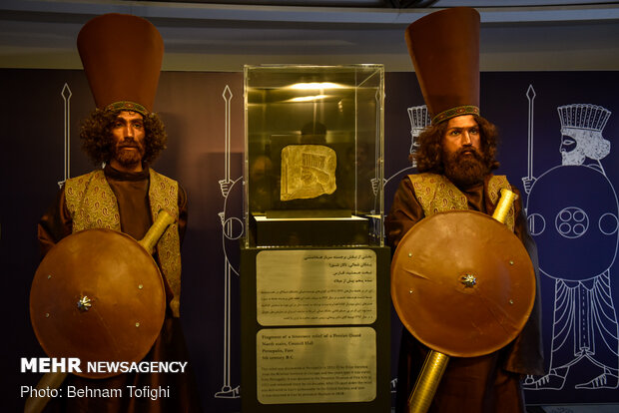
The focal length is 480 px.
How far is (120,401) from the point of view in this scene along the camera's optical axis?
191cm

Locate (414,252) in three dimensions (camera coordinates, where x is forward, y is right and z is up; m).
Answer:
(1.66, 0.36, -0.16)

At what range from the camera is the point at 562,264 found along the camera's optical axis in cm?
284

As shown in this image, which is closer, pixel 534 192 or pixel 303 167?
pixel 303 167

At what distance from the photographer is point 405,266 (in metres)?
1.64

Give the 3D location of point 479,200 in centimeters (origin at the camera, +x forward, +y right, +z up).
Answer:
(196, 69, 3)

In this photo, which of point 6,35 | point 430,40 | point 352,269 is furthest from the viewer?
point 6,35

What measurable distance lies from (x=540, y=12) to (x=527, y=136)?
677mm

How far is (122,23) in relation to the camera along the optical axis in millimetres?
1953

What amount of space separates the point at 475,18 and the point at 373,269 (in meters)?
1.10

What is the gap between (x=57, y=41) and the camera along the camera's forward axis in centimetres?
281

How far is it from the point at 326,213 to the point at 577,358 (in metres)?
2.13

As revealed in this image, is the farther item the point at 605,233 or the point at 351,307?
the point at 605,233

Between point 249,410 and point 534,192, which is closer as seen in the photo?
point 249,410

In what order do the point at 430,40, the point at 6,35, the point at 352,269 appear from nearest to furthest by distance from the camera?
1. the point at 352,269
2. the point at 430,40
3. the point at 6,35

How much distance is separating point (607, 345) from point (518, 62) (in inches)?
70.3

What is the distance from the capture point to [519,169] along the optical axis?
2.84m

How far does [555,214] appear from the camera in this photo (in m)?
2.84

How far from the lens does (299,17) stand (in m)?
2.66

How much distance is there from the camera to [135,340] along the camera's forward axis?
170cm

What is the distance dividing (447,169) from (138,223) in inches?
51.1

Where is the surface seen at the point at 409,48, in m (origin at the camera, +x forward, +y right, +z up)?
(2.01, 0.42, 0.66)

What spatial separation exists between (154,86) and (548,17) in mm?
2143
